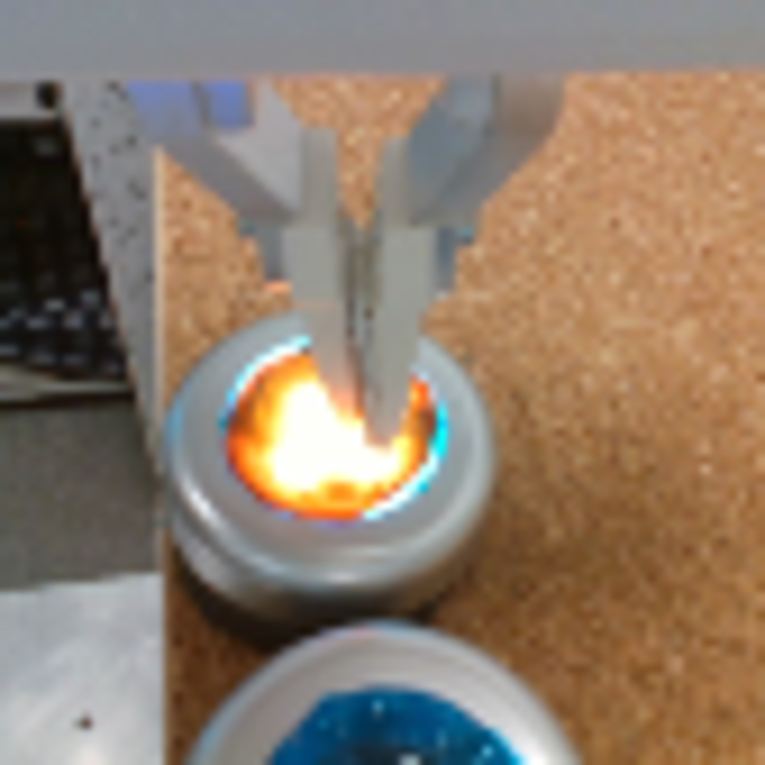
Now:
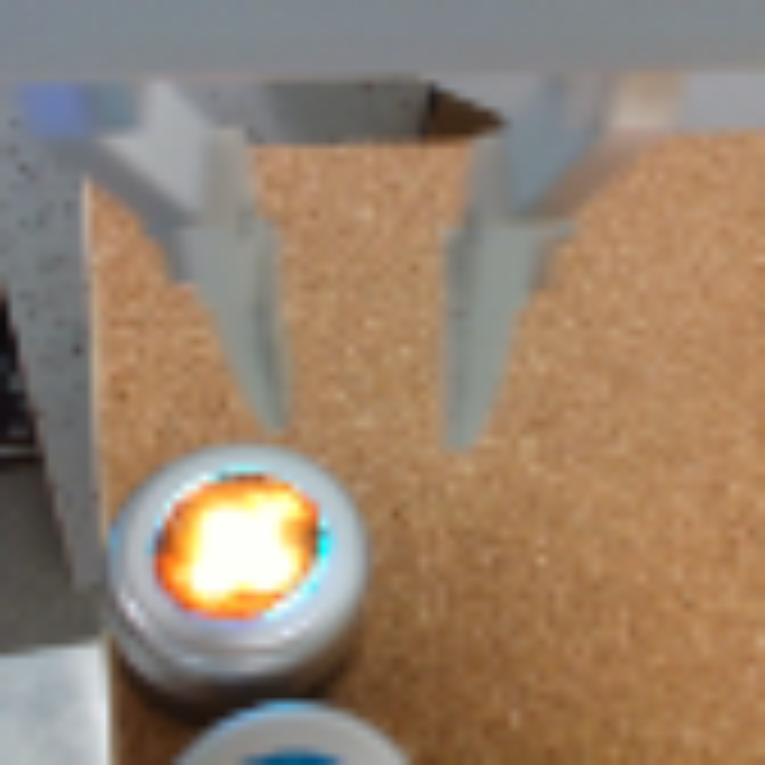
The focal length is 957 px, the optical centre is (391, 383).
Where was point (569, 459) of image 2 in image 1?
[736, 351]
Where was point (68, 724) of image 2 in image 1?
[148, 645]
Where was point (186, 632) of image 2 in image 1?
[263, 531]
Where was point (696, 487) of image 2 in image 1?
out of view
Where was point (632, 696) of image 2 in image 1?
out of view
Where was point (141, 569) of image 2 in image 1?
[208, 451]
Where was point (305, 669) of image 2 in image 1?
[412, 585]
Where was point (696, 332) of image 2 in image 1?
out of view
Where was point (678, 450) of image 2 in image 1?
out of view
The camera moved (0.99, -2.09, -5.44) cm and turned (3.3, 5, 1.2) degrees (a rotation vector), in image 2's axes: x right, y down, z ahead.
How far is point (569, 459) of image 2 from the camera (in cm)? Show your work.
Match in image 1: (736, 351)
Lens distortion: small
Without the rotation = (736, 351) rotated by (-3.3, -5, -1.2) degrees = (644, 400)
Disparity in x = 644 - 569 = 75 px
Pixels from centre = 644 - 391 = 253 px
Depth = (focal length · move right - pixels from centre · move ahead) / disparity = (957 · 0.99 - 253 · (-5.44)) / 75 = (947.43 - (-1376.32)) / 75 = 2323.75 / 75 = 31.0 cm
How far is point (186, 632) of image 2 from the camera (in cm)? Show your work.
Match in image 1: (263, 531)
Lens distortion: small
Without the rotation = (263, 531) rotated by (-3.3, -5, -1.2) degrees = (179, 594)
Disparity in y = 594 - 632 = -38 px
Pixels from centre = 594 - 383 = 211 px
Depth = (focal length · move down - pixels from centre · move ahead) / disparity = (957 · (-2.09) - 211 · (-5.44)) / (-38) = (-2000.13 - (-1147.84)) / (-38) = -852.29 / (-38) = 22.4 cm
